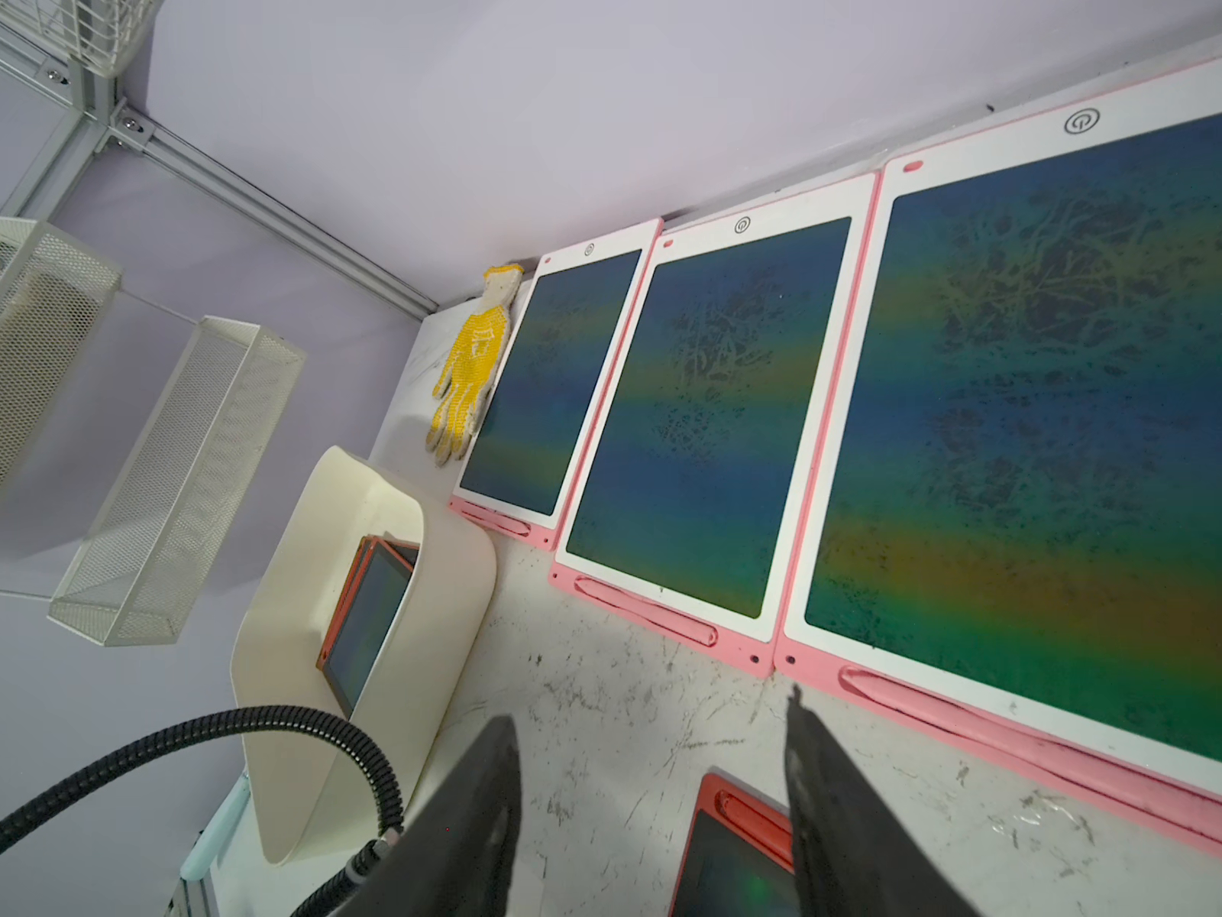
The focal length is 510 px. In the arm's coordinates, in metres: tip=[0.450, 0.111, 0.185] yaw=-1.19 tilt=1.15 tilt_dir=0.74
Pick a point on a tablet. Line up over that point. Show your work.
Tablet: pixel (518, 469)
Spot straight below the gripper: (907, 773)
Gap right in the picture ≈ -0.278 m
Gap up in the picture ≈ 0.226 m
Picture right, in the arm's axes = (cos(yaw), sin(yaw)) = (cos(-1.19), sin(-1.19)) = (0.372, -0.928)
Picture up, in the arm's axes = (-sin(yaw), cos(yaw)) = (0.928, 0.372)
Move = gap right × picture right + gap up × picture up = -0.278 × (0.372, -0.928) + 0.226 × (0.928, 0.372) = (0.106, 0.342) m
New position = tip + move = (0.450, 0.111) + (0.106, 0.342) = (0.556, 0.453) m
Distance to move = √(0.106² + 0.342²) = 0.358 m
Lined up to begin with (within 0.02 m)? 0.358 ≥ 0.02, so no
